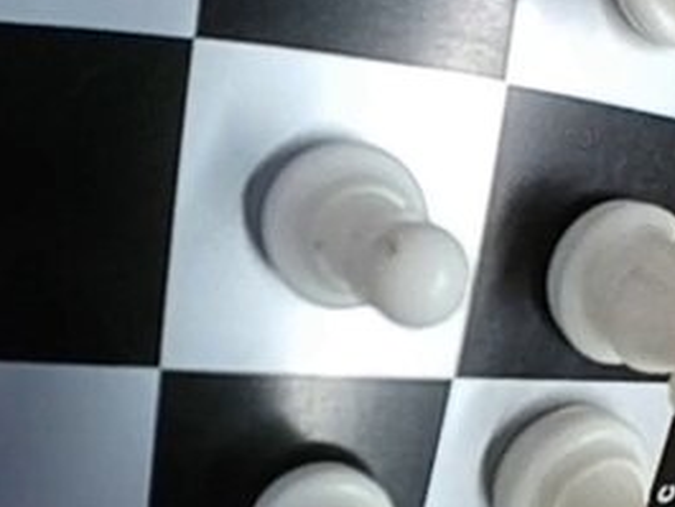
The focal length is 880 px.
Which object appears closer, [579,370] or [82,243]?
[82,243]

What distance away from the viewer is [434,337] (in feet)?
0.30

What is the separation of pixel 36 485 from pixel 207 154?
0.121ft

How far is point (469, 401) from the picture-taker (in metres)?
0.09

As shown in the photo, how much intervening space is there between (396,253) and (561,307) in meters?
0.04

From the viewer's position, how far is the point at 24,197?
75mm

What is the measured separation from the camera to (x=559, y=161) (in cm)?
9.1

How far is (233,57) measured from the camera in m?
0.08

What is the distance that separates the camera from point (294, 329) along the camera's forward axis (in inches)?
3.39

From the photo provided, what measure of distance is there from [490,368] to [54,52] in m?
0.06

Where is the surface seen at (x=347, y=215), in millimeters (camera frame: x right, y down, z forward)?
(1, -3, 74)

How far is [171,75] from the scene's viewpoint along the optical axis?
0.251ft

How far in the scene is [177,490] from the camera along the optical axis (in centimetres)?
8.6

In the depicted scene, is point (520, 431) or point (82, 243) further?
point (520, 431)

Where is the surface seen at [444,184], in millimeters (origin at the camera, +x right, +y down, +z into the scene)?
(11, -7, 87)

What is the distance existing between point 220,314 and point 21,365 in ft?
0.07

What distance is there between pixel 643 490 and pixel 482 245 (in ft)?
0.11

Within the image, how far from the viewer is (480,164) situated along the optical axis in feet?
0.29

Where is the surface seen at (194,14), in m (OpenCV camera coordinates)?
(-0.012, -0.022, 0.076)
